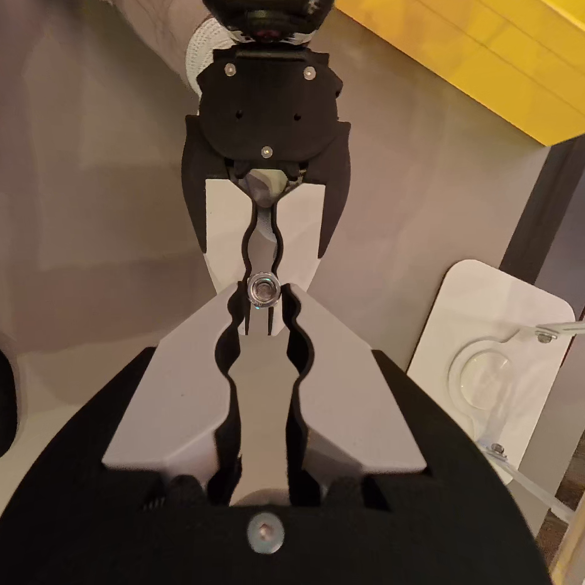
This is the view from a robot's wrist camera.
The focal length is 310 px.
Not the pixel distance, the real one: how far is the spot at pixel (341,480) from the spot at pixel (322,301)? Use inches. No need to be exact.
10
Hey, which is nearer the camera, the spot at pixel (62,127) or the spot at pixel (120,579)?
spot at pixel (120,579)
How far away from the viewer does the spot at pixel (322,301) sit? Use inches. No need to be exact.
13
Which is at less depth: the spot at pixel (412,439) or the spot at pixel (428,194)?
spot at pixel (412,439)
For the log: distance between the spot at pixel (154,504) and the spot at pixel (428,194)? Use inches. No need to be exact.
14
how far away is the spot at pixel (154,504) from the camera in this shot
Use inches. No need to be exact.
2
